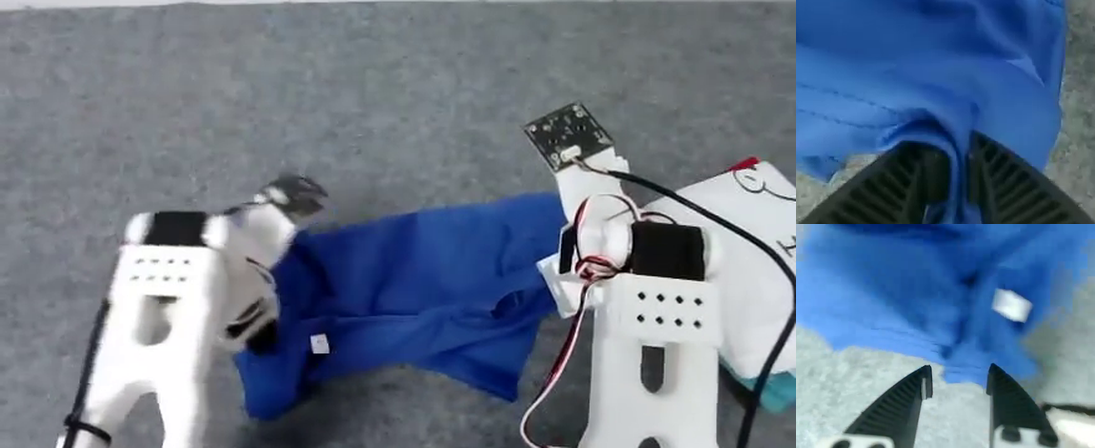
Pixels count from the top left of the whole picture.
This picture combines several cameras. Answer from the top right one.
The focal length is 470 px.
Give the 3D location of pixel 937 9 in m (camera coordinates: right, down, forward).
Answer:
(-0.004, -0.046, 0.211)

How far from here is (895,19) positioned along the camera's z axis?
21.3 centimetres

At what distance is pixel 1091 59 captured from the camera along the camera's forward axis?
0.756 feet

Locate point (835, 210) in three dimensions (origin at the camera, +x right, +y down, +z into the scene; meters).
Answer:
(-0.021, 0.019, 0.099)

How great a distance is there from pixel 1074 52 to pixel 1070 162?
2.28 inches

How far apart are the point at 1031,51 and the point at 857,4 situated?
80mm

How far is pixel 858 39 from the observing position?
214 millimetres

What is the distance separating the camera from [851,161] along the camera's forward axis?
0.779ft

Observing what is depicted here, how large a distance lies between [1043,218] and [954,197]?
0.120ft

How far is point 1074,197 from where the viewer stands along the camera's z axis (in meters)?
0.250

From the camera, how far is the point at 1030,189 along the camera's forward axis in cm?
10.8

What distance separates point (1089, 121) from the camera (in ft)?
0.785

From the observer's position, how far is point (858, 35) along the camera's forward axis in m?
0.214

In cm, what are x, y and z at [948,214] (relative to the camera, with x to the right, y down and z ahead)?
(0.1, 2.8, 13.2)

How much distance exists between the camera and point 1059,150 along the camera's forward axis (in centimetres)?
24.3
